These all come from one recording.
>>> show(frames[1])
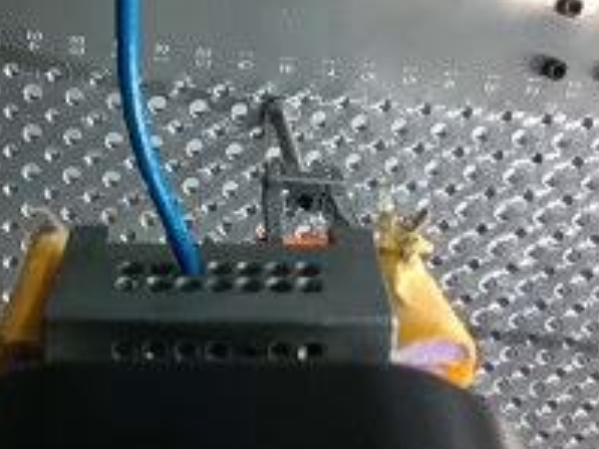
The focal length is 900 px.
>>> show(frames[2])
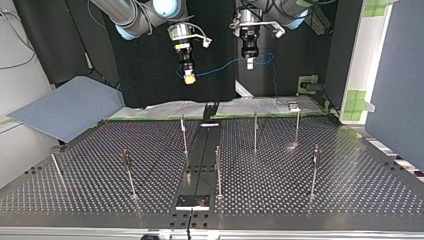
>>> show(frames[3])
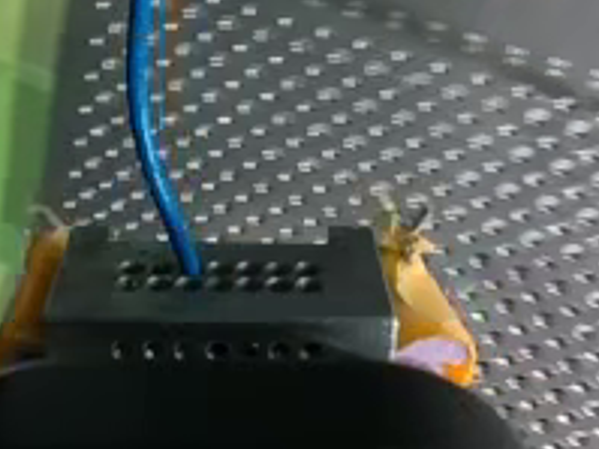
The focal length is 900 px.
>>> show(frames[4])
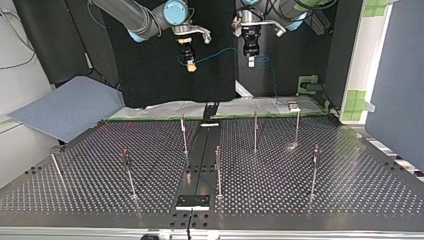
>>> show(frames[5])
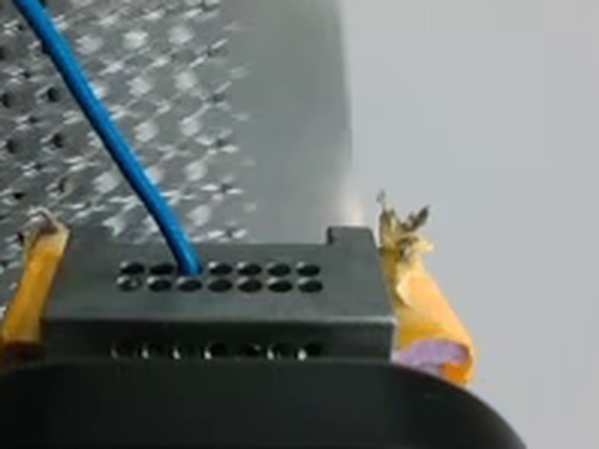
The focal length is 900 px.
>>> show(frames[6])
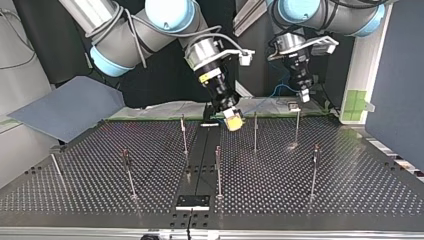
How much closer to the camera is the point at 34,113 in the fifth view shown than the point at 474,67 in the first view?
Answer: 64mm
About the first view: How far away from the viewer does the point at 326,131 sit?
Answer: around 469mm
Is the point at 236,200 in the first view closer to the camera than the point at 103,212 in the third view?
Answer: yes
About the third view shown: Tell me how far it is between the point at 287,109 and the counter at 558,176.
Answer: around 147mm
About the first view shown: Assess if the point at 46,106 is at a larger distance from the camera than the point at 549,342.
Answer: no
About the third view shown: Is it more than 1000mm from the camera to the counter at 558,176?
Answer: no
